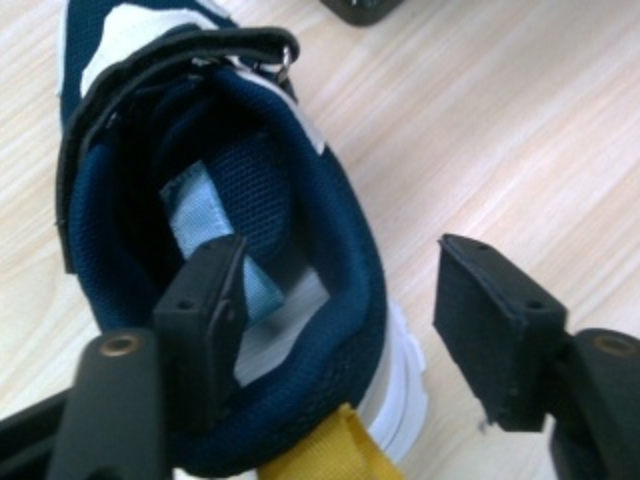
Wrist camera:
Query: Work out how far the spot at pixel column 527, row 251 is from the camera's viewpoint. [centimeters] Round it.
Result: 18
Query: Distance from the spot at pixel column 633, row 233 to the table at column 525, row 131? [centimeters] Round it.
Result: 6
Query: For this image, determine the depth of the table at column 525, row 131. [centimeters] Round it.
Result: 20
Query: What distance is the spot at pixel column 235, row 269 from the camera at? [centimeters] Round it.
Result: 9
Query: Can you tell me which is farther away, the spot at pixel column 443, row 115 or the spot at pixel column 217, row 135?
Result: spot at pixel column 443, row 115
